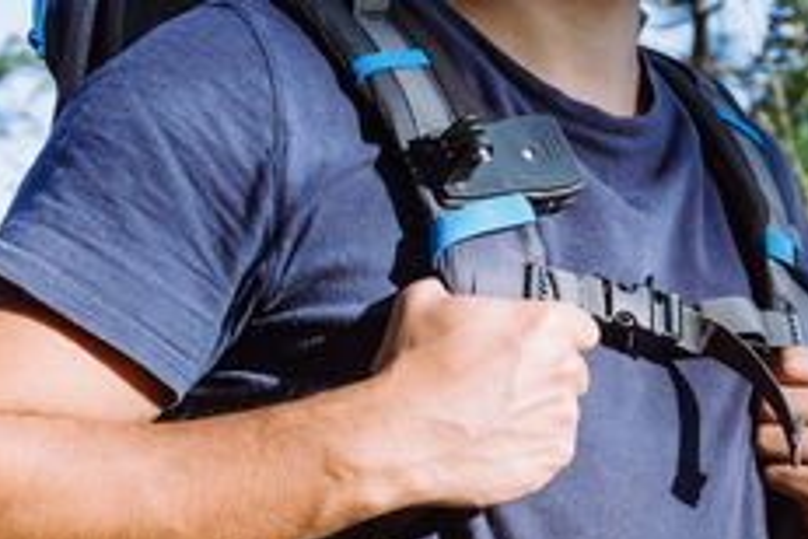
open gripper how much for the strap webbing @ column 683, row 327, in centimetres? 2.4
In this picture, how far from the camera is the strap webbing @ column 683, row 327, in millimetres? 1081
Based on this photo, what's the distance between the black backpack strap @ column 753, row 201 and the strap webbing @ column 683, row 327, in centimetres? 13.5
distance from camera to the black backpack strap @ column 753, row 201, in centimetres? 118.9
